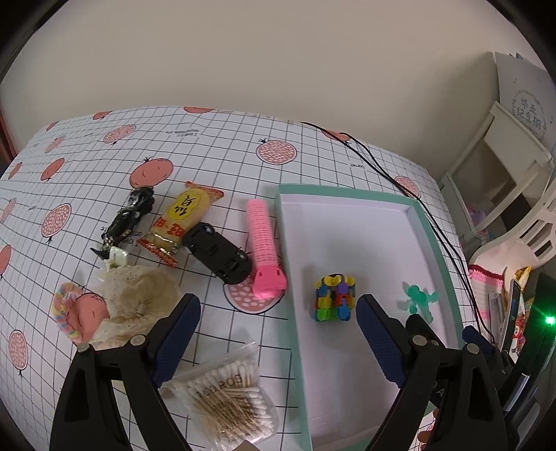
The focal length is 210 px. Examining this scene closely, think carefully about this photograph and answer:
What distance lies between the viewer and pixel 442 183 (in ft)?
1.50

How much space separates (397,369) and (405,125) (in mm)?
520

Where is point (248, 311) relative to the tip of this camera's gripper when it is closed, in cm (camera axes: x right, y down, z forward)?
(-2.6, 3.3, 6.4)

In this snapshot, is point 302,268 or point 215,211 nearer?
point 302,268

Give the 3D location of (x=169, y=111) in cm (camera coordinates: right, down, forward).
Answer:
(-22.4, -26.8, 34.9)

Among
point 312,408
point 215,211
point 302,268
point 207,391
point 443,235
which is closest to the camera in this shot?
point 207,391

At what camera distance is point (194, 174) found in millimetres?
271

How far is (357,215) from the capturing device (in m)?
0.28

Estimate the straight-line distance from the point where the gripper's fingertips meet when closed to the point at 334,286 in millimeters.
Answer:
74

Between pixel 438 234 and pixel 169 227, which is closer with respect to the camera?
pixel 169 227

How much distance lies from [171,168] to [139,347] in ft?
0.89

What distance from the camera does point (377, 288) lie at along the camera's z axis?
0.743 ft

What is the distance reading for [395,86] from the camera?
315mm

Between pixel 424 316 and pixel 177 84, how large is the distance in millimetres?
633

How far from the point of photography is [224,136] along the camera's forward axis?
0.33 meters

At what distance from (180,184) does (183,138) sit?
114mm

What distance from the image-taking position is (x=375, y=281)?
23.1 centimetres

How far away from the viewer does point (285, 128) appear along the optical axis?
0.37 m

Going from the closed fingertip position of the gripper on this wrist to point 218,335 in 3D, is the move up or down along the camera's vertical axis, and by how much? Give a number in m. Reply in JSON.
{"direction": "down", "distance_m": 0.053}

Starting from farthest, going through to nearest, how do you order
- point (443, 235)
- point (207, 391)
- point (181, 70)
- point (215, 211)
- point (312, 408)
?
point (181, 70)
point (443, 235)
point (215, 211)
point (312, 408)
point (207, 391)

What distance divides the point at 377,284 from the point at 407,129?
1.320 ft

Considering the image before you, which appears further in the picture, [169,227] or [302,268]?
[302,268]

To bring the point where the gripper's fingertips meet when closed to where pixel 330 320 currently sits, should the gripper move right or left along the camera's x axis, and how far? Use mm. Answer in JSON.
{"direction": "right", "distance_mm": 54}

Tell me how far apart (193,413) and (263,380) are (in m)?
0.07

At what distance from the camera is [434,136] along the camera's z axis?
0.38 meters

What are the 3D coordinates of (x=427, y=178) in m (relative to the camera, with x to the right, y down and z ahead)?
(0.352, -0.141, 0.394)

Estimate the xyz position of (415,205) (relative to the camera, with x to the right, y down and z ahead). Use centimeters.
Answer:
(22.2, -5.4, 28.8)
